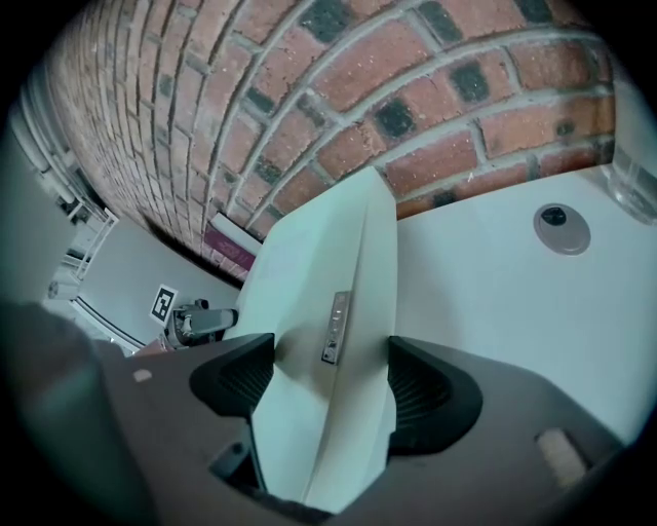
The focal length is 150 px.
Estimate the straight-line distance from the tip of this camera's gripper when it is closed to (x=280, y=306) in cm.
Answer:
3.5

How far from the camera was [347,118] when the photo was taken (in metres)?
0.124

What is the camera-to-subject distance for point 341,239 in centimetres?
10.6

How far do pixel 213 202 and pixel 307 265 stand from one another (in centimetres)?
35.3

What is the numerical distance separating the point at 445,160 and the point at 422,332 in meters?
0.182

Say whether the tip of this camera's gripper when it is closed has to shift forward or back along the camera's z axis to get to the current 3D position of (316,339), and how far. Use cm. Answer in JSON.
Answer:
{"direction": "back", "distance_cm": 2.5}

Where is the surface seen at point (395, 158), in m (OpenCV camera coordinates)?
(0.073, -0.113, 0.146)

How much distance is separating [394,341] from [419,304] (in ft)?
0.288

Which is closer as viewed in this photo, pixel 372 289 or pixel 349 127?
pixel 372 289

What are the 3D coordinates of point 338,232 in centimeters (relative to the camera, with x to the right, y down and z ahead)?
(0.6, -2.0, 11.0)

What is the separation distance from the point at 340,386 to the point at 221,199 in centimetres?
38.5

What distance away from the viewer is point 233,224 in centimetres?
34.2

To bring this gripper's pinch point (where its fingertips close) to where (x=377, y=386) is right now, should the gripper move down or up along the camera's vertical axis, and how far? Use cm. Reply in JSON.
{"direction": "down", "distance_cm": 2.2}

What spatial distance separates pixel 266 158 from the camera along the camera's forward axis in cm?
18.6

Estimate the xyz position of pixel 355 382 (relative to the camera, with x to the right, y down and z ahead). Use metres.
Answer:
(0.013, 0.063, 0.067)

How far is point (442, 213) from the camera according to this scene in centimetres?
15.5

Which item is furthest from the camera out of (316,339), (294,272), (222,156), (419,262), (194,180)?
(194,180)

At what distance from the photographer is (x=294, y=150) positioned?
0.169 metres

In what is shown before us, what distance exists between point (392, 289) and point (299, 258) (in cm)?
7.4

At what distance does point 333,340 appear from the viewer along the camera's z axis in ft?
0.246

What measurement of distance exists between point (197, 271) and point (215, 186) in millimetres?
654

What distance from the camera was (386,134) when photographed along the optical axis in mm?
127

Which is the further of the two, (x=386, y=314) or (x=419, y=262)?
(x=419, y=262)

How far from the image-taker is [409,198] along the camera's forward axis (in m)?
0.181

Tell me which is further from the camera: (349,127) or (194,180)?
(194,180)

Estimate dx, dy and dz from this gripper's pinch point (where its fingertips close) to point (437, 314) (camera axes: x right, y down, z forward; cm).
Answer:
(11.1, 0.0, 2.2)

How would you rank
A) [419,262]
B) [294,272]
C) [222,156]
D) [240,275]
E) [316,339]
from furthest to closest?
[240,275] > [222,156] > [419,262] > [294,272] > [316,339]
